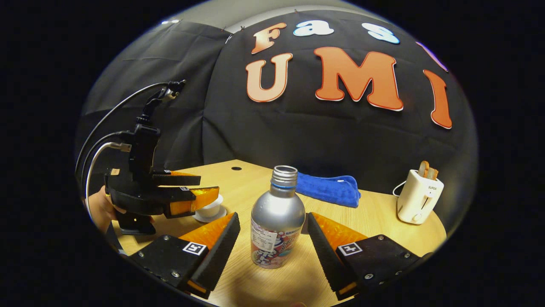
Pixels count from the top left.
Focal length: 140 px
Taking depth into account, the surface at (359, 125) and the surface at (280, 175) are 470 mm apart.
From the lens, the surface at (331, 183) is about 524 mm away.
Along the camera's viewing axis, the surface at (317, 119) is 520 mm out.
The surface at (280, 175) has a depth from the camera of 119 mm.
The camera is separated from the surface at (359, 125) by 433 mm.
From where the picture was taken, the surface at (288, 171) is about 123 mm away.
